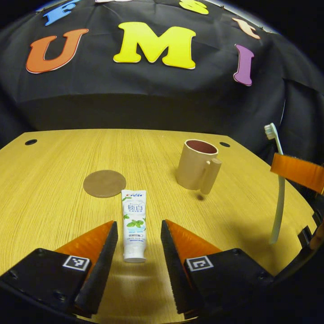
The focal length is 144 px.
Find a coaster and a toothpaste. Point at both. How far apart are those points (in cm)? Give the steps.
Coaster: pixel (104, 183), depth ~ 29.6 cm
Toothpaste: pixel (133, 225), depth ~ 18.2 cm
Offset across the image ~ 8.5 cm
Depth offset = 29.6 - 18.2 = 11.4 cm
Distance = sqrt(offset across the image**2 + depth offset**2) = sqrt(8.5**2 + 11.4**2) = 14.2 cm
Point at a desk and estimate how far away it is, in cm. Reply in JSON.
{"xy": [36, 202], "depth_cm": 21.9}
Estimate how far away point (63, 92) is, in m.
0.48
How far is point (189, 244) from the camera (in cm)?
9.4
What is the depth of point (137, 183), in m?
0.31
